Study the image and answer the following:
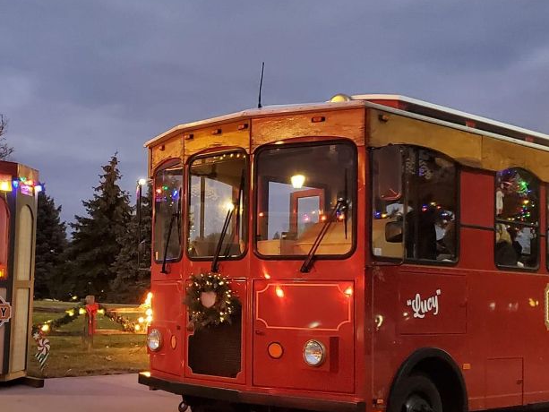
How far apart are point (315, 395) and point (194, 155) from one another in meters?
2.54

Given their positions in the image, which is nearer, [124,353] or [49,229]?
[124,353]

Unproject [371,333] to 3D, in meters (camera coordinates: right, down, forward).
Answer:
(0.77, 1.02, 6.40)

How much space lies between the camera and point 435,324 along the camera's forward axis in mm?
7090

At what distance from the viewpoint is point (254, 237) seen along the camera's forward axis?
6994 millimetres

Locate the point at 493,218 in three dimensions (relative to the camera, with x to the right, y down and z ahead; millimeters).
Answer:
(2103, 128, 7879)

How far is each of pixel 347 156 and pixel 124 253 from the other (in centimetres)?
3479

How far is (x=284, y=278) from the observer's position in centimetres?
674

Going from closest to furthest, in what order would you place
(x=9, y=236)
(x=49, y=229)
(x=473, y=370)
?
(x=473, y=370)
(x=9, y=236)
(x=49, y=229)

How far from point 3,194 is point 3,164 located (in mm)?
399

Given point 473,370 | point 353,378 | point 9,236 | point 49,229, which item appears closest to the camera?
point 353,378

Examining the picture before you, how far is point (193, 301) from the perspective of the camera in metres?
7.06

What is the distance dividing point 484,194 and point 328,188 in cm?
184

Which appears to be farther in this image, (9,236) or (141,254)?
(9,236)

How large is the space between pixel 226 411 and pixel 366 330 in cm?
169

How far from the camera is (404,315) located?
6.74 metres

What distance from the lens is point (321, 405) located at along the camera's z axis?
6.29m

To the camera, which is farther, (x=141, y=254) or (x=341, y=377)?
(x=141, y=254)

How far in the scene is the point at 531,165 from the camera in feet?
27.4

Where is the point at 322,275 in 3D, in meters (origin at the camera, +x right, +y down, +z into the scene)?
(0.39, 0.57, 6.57)

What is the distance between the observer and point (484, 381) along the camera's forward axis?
7609mm

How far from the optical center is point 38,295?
150 feet

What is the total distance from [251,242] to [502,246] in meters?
2.63
